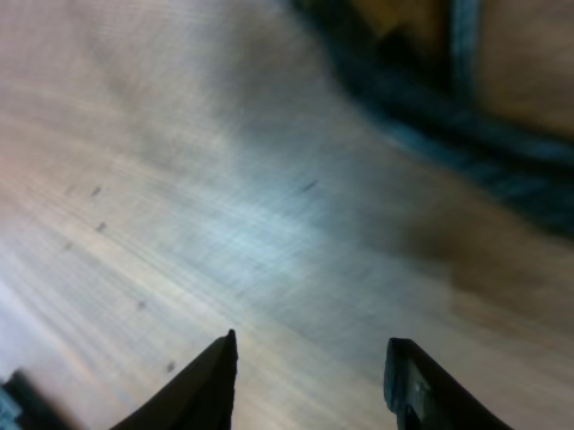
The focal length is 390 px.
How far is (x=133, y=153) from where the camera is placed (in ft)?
0.542

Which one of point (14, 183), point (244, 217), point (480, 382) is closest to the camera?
point (480, 382)

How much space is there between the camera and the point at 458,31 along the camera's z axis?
81 mm

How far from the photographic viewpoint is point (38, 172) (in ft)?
0.730

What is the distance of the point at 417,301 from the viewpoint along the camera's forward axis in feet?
0.352

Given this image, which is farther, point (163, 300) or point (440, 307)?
point (163, 300)

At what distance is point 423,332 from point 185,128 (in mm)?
105

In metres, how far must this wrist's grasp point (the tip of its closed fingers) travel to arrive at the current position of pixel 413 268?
0.036

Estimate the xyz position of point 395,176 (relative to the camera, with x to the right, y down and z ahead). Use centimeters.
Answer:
(2.9, -1.0, 10.0)

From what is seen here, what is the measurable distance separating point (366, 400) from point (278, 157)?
0.087 m

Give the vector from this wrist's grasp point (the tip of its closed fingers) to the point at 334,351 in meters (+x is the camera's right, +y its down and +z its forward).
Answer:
(0.009, 0.013, 0.038)

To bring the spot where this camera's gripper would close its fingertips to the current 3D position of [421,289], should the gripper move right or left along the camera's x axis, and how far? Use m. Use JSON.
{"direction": "right", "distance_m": 0.030}

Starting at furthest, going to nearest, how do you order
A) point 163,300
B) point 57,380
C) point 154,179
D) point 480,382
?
point 57,380 > point 163,300 > point 154,179 > point 480,382

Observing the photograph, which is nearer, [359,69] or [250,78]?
[359,69]

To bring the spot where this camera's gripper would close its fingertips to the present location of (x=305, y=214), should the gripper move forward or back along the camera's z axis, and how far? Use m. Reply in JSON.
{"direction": "forward", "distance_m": 0.027}

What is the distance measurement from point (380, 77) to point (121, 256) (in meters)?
0.157

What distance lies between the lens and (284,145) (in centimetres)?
11.8

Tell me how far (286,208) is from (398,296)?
4.4 cm

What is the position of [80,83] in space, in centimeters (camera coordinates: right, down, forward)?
(-8.8, -5.7, 17.2)

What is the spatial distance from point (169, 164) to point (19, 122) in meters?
0.120

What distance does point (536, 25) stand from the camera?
0.239 ft

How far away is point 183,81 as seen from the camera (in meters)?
0.136

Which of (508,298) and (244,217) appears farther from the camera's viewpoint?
(244,217)

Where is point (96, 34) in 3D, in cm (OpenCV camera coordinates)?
(-7.4, -7.1, 15.6)

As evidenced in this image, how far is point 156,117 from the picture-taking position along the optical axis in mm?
150

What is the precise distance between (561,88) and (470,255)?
0.139 ft

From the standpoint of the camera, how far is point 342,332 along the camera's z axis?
12.8cm
